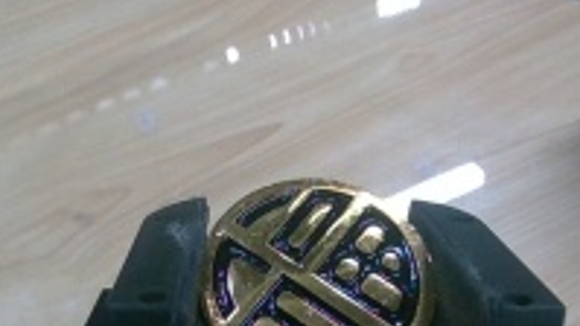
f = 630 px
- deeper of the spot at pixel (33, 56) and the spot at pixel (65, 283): The spot at pixel (33, 56)
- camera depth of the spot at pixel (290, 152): 11 inches
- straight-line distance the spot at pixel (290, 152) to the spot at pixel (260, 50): 3 inches
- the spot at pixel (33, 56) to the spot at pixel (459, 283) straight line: 11 inches
